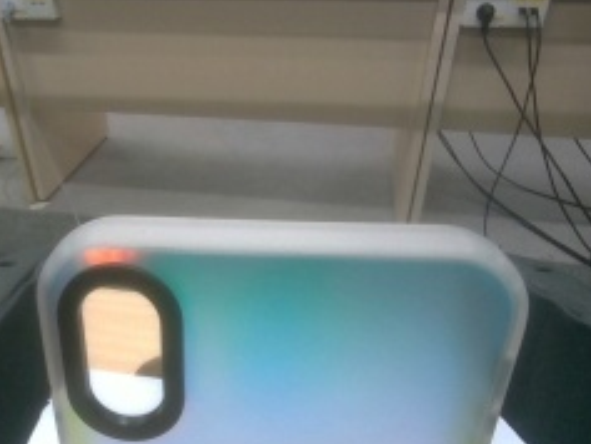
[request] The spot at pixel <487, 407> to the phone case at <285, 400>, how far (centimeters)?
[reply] 3.1
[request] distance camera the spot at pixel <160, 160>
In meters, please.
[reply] 2.033
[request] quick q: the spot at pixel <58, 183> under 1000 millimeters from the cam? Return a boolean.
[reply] false
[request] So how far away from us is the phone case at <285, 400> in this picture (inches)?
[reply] 3.3
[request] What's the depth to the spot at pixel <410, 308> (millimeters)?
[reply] 80
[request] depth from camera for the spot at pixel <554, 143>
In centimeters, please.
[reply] 159.6
